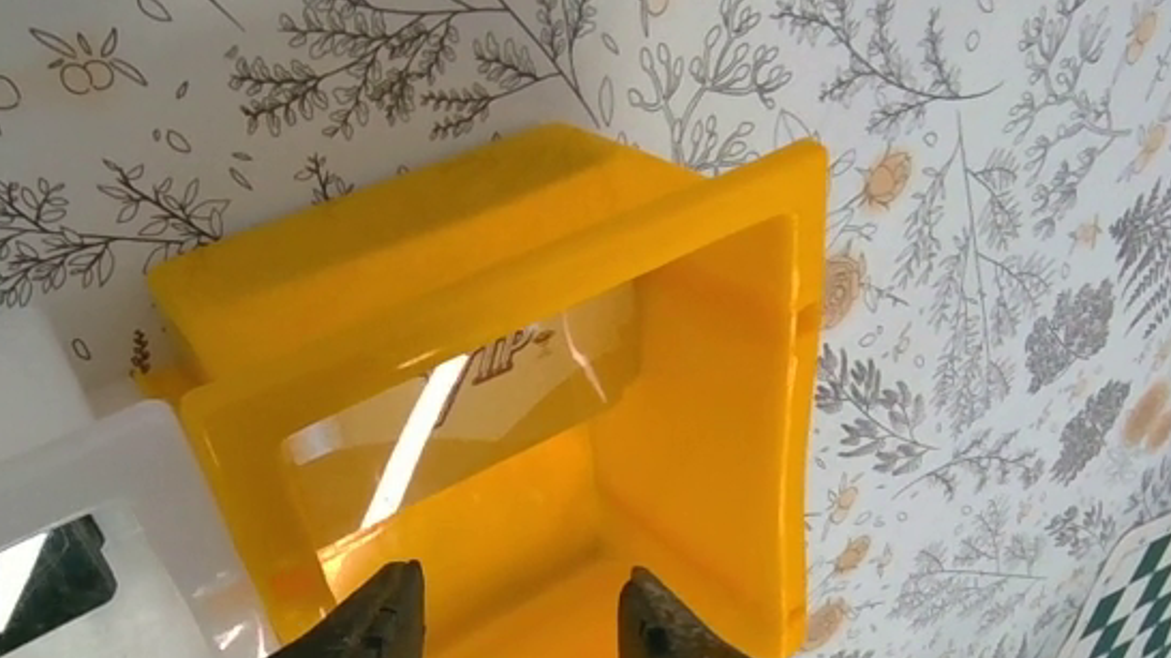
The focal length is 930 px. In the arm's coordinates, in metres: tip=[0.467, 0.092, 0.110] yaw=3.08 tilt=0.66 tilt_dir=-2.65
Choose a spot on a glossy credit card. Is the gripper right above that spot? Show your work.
Glossy credit card: at (485, 391)
Spot straight below the gripper: (366, 433)
Error right in the image ≈ 0.029 m
Error up in the image ≈ 0.002 m
Image right, in the arm's axes = (cos(yaw), sin(yaw)) = (cos(3.08), sin(3.08)) = (-0.998, 0.062)
Image up, in the arm's axes = (-sin(yaw), cos(yaw)) = (-0.062, -0.998)
Move = error right * image right + error up * image up = 0.029 * (-0.998, 0.062) + 0.002 * (-0.062, -0.998) = (-0.029, 0.000) m
Target = tip + move = (0.467, 0.092) + (-0.029, 0.000) = (0.438, 0.092) m
Distance to move = sqrt((-0.029)^2 + 0.000^2) = 0.029 m
Lined up (within 0.02 m)? 0.029 >= 0.02, so no
